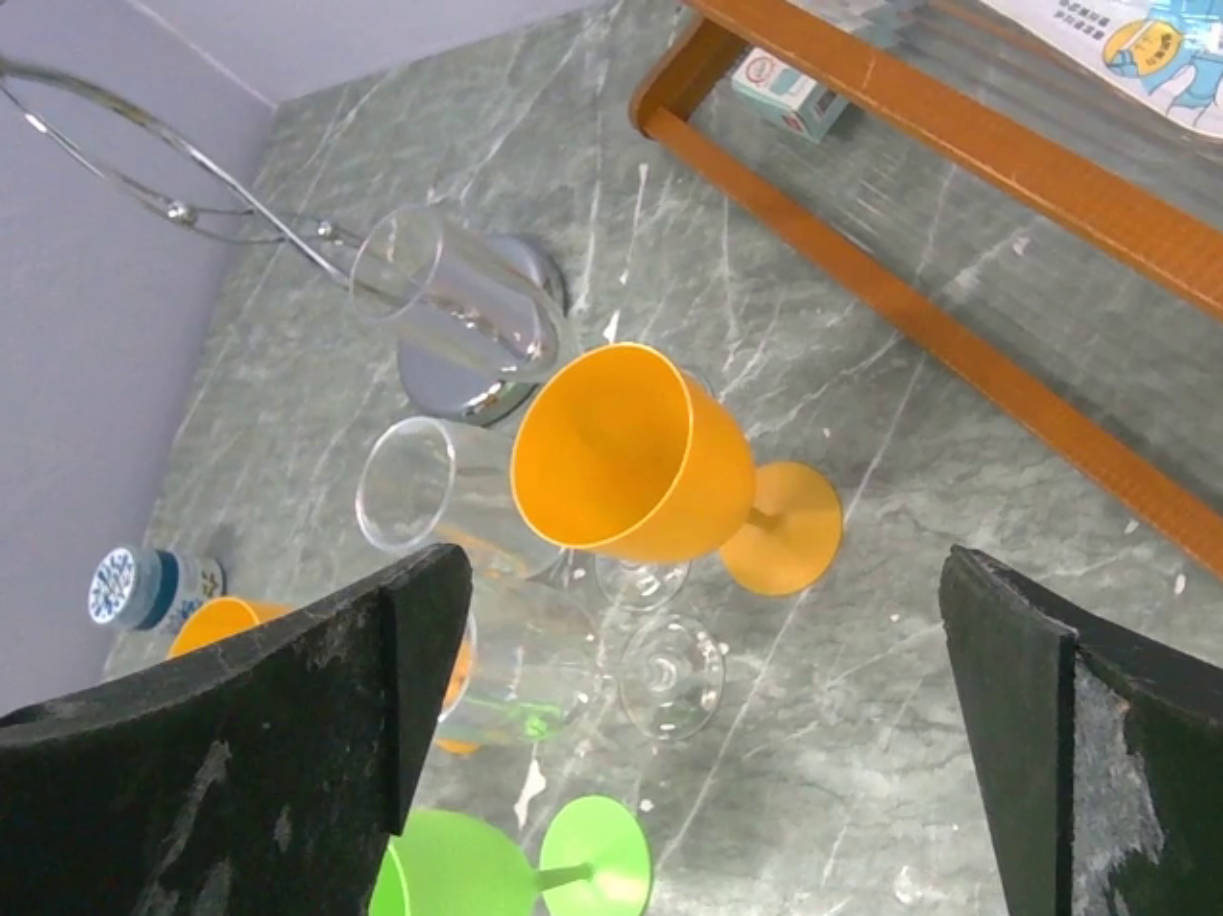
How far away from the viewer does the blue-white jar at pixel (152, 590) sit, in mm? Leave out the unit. 634
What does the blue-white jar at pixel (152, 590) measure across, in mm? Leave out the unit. 59
